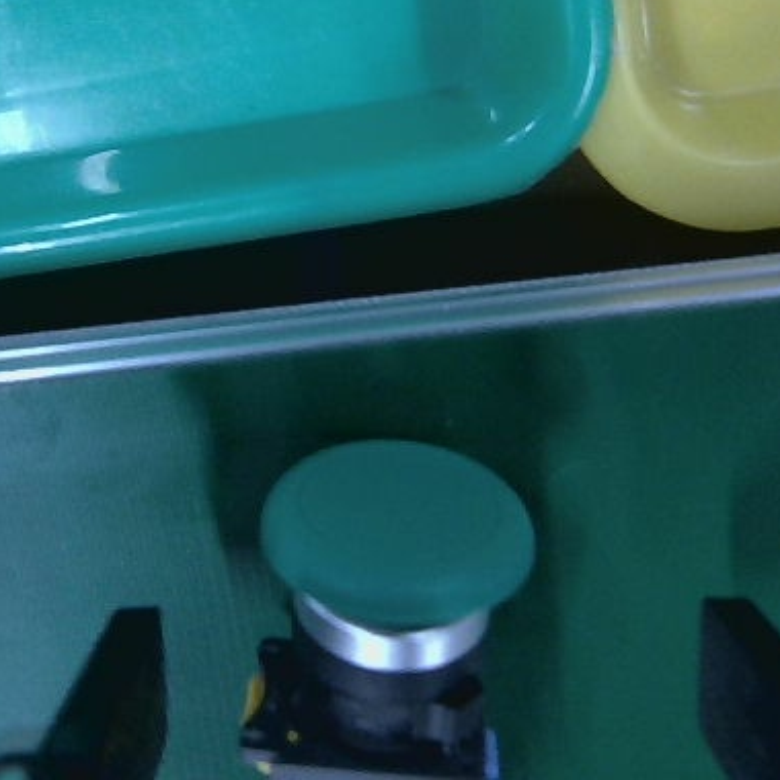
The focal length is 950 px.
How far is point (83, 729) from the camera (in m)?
0.114
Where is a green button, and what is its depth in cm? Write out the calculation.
Position in the image: (403, 534)
Edges: (261, 534), (532, 534)
Span in the image = 532 - 261 = 271 px
Actual span ~ 4.3 cm
Depth = focal length * actual span / span in the image = 950 * 4.3 / 271 = 15.1 cm
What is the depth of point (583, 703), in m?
0.161
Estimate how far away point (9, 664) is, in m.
0.164
